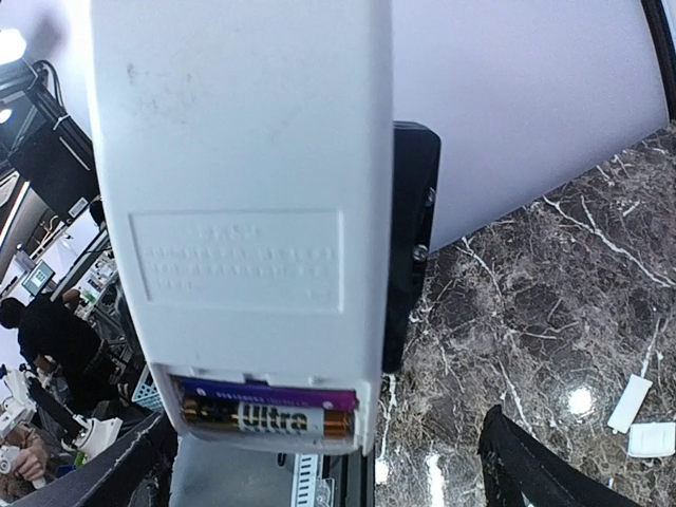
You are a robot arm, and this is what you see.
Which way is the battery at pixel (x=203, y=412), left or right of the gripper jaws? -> Left.
